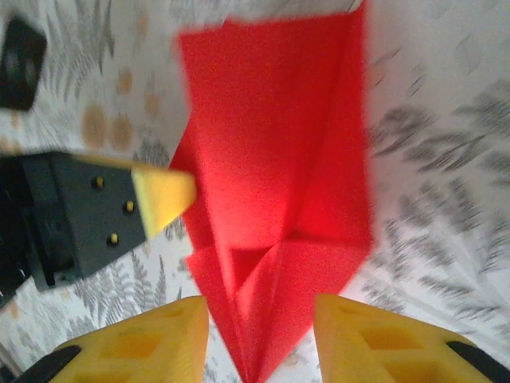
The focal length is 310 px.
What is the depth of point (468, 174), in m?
0.12
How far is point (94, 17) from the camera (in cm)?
25.6
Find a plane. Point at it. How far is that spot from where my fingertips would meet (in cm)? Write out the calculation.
Where the fingertips would meet: at (261, 309), depth ≈ 9.3 cm
Plane: at (279, 159), depth ≈ 15.1 cm
Ahead = object depth − fingertip depth = 15.1 − 9.3 = 5.8 cm
Right of the fingertips ≈ 0.9 cm
Down from the fingertips ≈ -5.1 cm
Straight-line distance = √(ahead² + right² + down²) = √(5.8² + 0.9² + (-5.1)²) = 7.8 cm
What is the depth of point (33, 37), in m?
0.15
